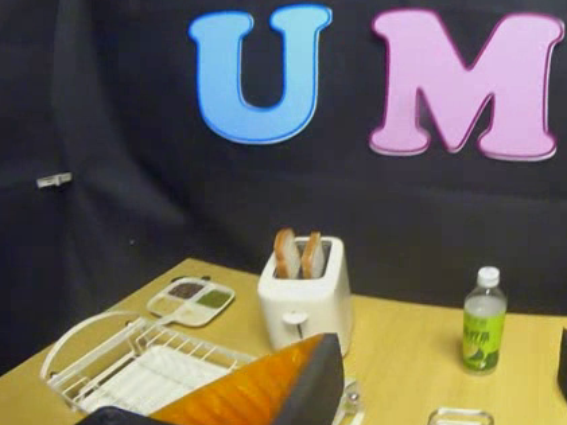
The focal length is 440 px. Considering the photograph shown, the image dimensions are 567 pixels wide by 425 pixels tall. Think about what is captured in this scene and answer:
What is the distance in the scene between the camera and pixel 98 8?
102.3 cm

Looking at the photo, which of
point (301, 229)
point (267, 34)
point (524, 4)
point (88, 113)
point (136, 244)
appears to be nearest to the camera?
point (524, 4)

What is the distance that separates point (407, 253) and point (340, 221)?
0.157m

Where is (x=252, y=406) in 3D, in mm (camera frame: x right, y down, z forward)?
(-13, 58, 108)

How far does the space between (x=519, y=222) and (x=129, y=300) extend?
0.817 meters

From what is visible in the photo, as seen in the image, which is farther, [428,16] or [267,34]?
[267,34]

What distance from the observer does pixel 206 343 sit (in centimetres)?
74.0

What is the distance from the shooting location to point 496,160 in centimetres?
72.9

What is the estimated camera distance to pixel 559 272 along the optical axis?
0.751 meters

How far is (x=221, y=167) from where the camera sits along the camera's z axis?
0.990 meters

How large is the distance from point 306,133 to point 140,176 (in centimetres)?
51.4

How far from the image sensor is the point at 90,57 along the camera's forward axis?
1069 millimetres

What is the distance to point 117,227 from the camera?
1.198 meters

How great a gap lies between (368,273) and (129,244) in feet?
2.260

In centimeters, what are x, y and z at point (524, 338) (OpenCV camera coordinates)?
(38.2, 25.8, 63.7)

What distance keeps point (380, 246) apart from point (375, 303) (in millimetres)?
138

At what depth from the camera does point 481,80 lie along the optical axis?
2.256 ft

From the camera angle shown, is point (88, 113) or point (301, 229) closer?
point (301, 229)

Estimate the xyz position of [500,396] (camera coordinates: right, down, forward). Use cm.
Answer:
(27.8, 31.3, 52.7)

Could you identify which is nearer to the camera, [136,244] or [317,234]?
[317,234]

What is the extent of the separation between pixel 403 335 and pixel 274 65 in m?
0.636

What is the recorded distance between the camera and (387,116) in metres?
0.786

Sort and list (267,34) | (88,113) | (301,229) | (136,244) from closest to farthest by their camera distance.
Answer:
1. (267,34)
2. (301,229)
3. (88,113)
4. (136,244)
